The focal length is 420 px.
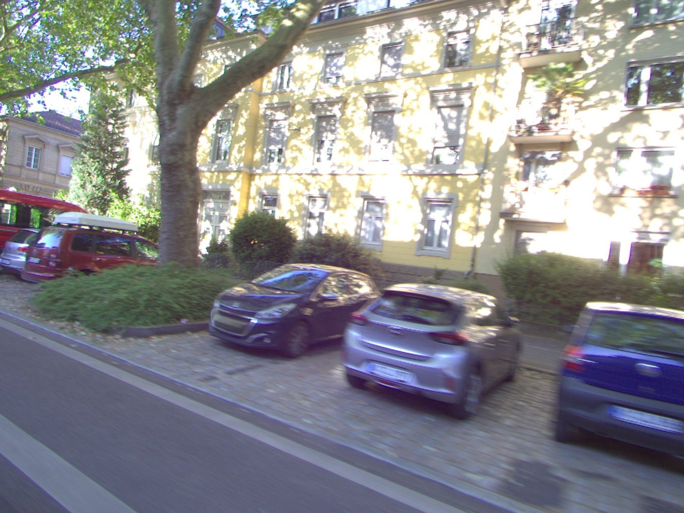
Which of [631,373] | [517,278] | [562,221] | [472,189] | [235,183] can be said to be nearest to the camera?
[631,373]

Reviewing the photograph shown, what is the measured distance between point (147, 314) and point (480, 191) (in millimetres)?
13014

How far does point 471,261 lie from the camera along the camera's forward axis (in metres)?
16.4

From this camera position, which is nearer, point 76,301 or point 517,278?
point 76,301

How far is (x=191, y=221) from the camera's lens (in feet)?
30.9

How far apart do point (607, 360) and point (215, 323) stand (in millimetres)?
5507

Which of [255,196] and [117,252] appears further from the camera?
[255,196]

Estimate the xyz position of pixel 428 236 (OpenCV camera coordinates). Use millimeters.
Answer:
(3728, -825, 18004)

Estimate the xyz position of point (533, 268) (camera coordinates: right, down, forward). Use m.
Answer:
(5.51, 0.34, 11.89)

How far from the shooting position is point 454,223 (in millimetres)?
16899

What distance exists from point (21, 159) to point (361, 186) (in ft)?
123

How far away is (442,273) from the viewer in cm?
1682

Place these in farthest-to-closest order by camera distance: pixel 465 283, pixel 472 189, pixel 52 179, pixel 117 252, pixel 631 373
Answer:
1. pixel 52 179
2. pixel 472 189
3. pixel 465 283
4. pixel 117 252
5. pixel 631 373

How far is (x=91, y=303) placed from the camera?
7.77m

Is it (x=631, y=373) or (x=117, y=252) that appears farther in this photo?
(x=117, y=252)

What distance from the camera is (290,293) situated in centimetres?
712

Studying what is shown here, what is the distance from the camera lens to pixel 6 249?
39.3ft

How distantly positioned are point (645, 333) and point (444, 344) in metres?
1.98

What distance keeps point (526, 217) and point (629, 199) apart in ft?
10.8

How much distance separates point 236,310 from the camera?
6.72 metres

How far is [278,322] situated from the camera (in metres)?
6.54

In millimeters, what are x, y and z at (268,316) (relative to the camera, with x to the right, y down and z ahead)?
(-1144, 903, 6623)

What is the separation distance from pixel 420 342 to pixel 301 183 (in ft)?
57.2
